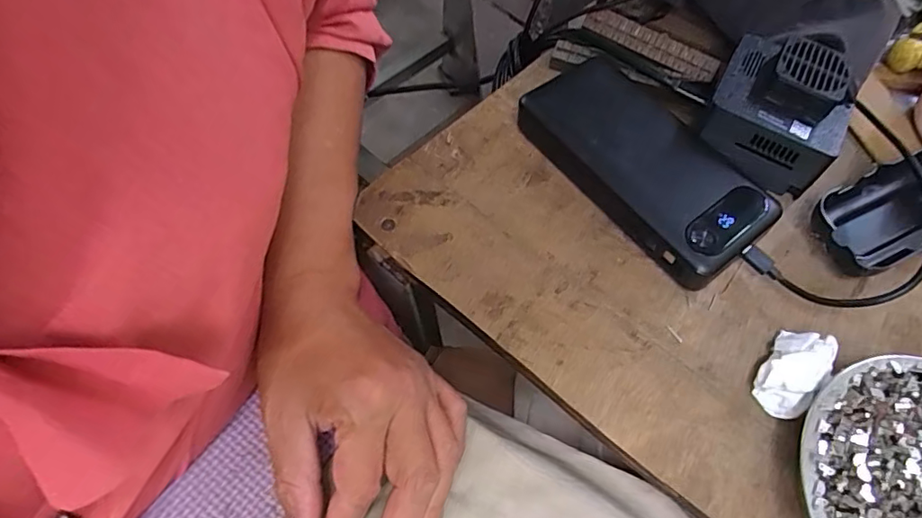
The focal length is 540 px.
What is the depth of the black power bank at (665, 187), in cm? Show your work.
Edge pixels: (551, 78), (739, 256)
Physical size ≈ 15.0 cm
Size in the image = sqrt((739 - 551)^2 + (256 - 78)^2) = 259 px
Depth = focal length * physical size / size in the image = 540 * 15.0 / 259 = 31.3 cm
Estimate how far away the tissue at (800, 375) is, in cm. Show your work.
Edge pixels: (817, 332), (770, 417)
Physical size ≈ 4.7 cm
Size in the image = sqrt((817 - 770)^2 + (417 - 332)^2) = 97 px
Depth = focal length * physical size / size in the image = 540 * 4.7 / 97 = 26.2 cm
